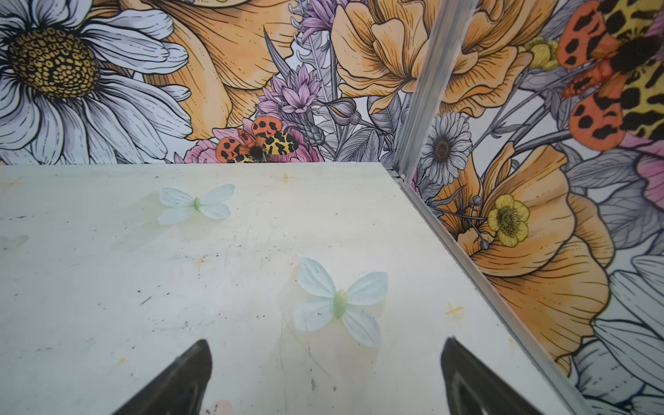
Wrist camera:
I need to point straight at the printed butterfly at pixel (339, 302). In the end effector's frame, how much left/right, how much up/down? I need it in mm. In the gripper's own frame, pointing the fingers straight at the printed butterfly at pixel (339, 302) calls for a shift of 16 millimetres to the right and 94 millimetres down.
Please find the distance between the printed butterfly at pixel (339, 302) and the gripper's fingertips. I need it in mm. Straight-line range from the fingertips to the printed butterfly at pixel (339, 302): 151 millimetres.
